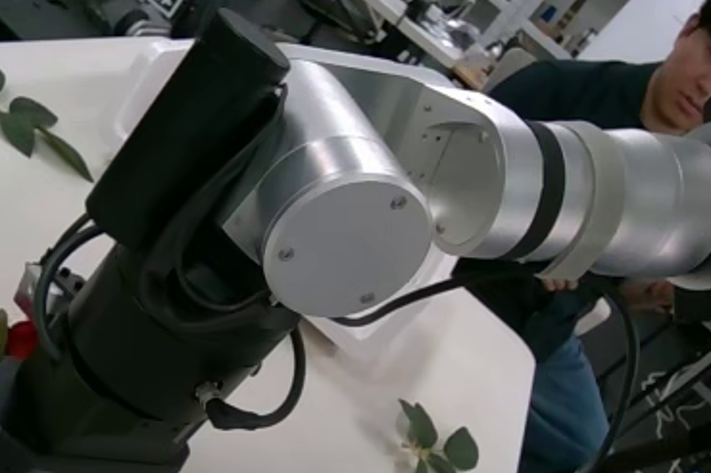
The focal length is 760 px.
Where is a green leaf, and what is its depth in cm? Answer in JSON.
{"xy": [462, 448], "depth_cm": 75.6}
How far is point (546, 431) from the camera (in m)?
1.543
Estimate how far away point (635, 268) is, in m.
0.404
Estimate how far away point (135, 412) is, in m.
0.347
